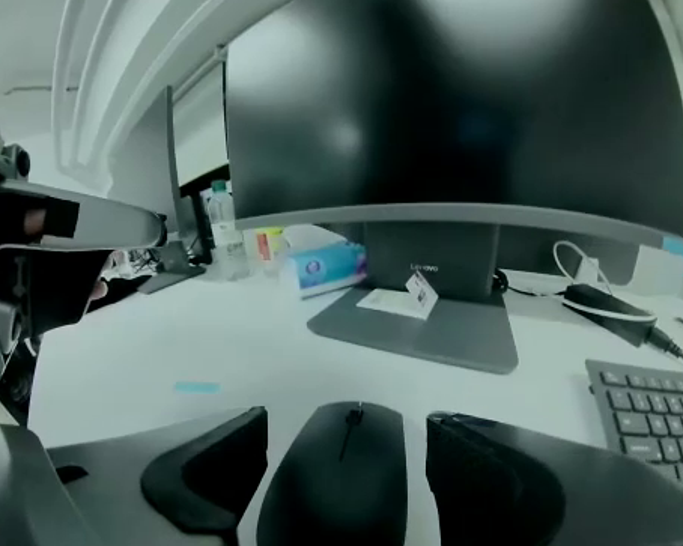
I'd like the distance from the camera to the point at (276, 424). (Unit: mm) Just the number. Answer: 132
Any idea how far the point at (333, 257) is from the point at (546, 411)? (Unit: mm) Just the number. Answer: 309
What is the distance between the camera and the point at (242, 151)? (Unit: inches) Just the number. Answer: 11.5
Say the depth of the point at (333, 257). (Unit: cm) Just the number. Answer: 34.7
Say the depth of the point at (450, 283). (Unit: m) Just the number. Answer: 0.268
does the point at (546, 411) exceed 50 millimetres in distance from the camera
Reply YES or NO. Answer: YES
